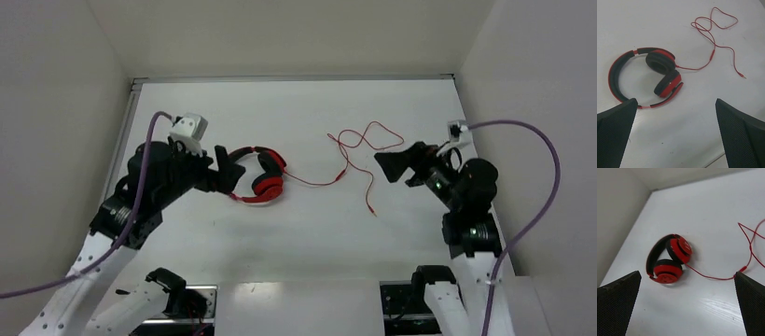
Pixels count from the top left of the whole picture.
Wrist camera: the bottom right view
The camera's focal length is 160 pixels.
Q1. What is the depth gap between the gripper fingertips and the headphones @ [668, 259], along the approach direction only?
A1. 215 mm

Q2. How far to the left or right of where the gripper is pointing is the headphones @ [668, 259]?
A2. Left by 69 mm

